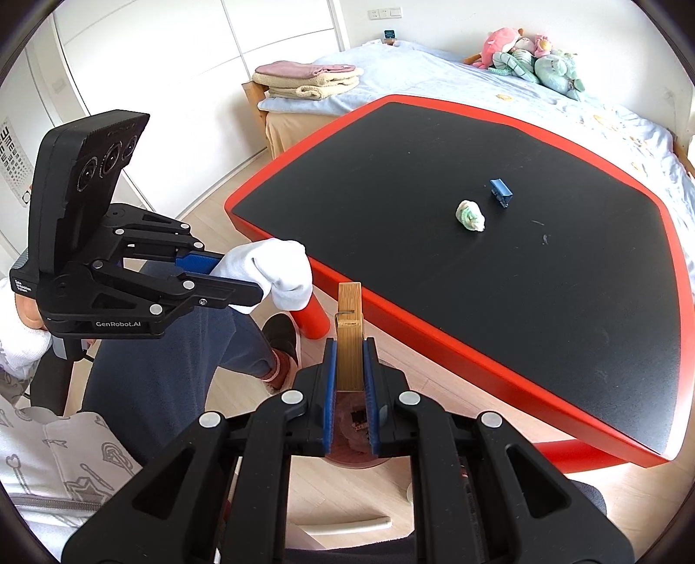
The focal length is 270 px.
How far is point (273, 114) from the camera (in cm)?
89.7
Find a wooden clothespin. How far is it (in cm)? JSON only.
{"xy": [348, 318], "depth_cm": 13.1}
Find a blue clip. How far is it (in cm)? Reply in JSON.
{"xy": [503, 195], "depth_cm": 25.4}
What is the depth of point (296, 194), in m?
0.347
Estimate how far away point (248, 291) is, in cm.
15.3
